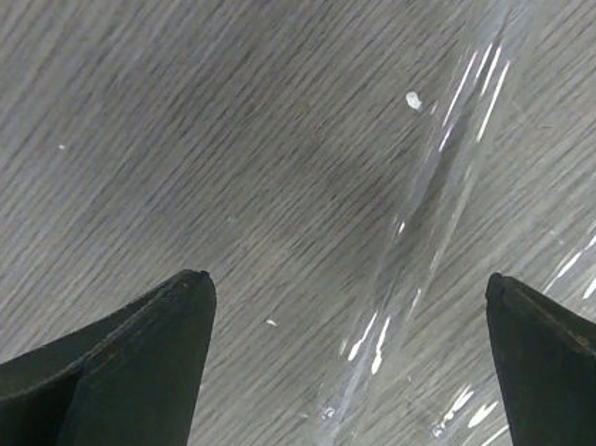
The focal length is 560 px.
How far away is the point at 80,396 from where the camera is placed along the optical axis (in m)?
0.082

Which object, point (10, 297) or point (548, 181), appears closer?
point (548, 181)

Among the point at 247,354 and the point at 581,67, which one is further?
the point at 247,354

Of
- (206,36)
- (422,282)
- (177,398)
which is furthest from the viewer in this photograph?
(422,282)

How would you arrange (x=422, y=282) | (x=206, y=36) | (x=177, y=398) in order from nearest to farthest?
(x=177, y=398) < (x=206, y=36) < (x=422, y=282)

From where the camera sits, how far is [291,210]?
162mm

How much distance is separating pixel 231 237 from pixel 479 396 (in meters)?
0.100

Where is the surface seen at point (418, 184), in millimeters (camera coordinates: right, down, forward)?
(35, -11, 157)

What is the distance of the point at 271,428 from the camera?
19.4 cm

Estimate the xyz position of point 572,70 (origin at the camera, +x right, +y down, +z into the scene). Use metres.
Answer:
(0.074, -0.041, 0.142)

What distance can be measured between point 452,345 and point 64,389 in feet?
0.423

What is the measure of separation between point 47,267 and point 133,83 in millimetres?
62

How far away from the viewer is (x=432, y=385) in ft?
0.604

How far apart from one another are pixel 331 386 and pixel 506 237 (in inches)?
2.97

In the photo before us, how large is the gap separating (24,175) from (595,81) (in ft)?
0.520

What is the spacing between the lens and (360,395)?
18.7cm

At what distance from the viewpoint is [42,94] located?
0.503 ft

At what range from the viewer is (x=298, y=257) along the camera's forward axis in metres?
0.168

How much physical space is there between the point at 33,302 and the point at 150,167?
0.193 ft

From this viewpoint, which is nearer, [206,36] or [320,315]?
[206,36]

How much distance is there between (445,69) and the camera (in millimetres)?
144

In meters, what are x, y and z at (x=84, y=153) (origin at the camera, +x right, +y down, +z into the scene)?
(-0.057, -0.019, 0.159)

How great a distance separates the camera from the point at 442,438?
0.193 m
